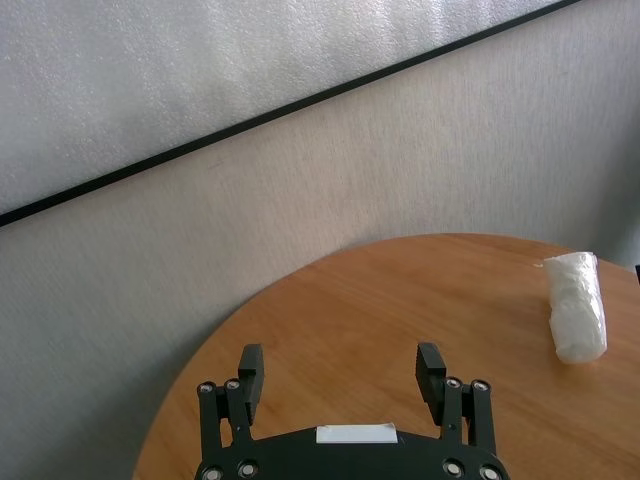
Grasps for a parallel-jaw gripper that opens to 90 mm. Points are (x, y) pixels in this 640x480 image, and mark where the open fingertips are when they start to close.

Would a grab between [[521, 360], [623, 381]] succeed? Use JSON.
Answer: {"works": false, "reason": "misses"}

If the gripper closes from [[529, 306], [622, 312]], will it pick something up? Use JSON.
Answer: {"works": true}

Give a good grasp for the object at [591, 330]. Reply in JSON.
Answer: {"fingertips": [[538, 306], [612, 312]]}

